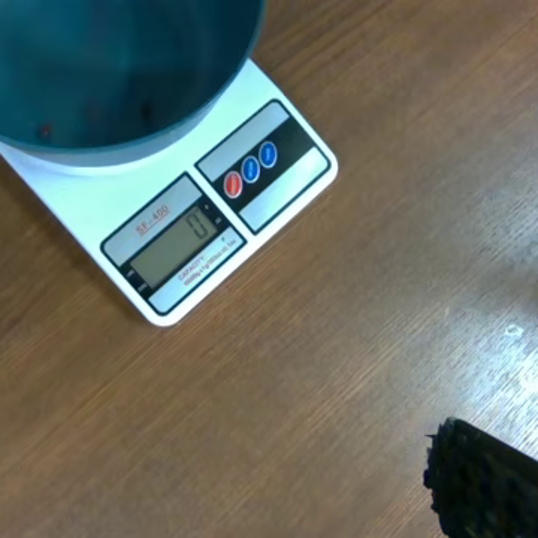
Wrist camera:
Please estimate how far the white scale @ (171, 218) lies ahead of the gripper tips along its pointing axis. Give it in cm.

around 20 cm

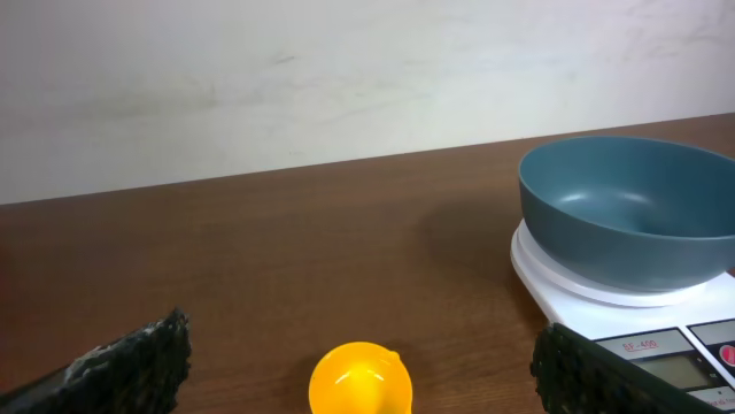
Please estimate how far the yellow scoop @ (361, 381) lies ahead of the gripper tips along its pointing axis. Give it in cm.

around 10 cm

